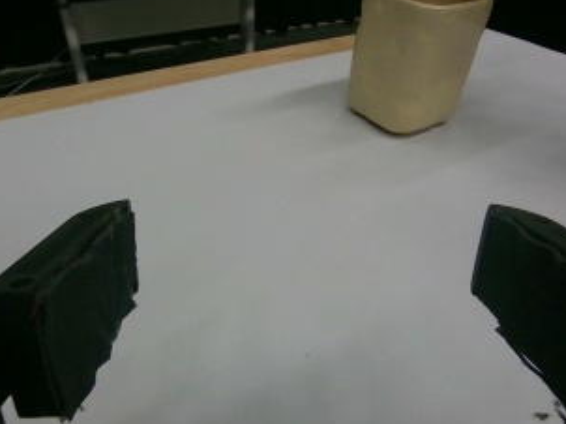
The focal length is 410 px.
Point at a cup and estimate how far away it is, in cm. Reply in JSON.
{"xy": [415, 64], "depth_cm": 32.2}
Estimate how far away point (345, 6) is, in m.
2.611
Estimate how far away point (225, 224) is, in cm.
27.2
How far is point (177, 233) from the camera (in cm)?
26.3
